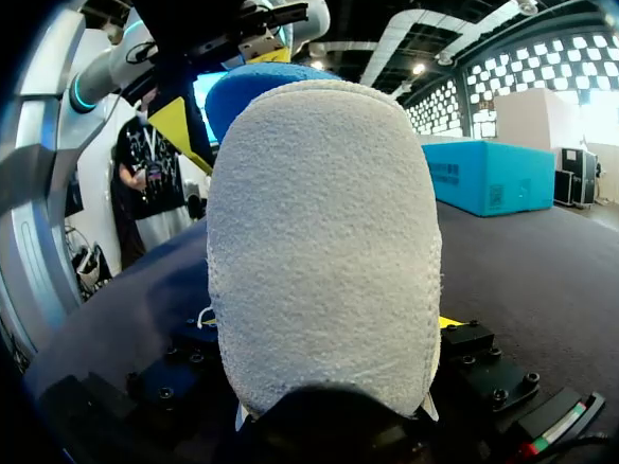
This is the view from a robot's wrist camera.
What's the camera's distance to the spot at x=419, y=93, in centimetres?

574.1 centimetres

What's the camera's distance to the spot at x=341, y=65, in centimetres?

511.7 centimetres

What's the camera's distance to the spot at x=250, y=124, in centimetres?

5.4 centimetres

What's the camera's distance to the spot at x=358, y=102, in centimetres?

5.2 centimetres

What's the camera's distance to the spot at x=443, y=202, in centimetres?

44.6 centimetres

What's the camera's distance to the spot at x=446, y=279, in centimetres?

17.5 centimetres

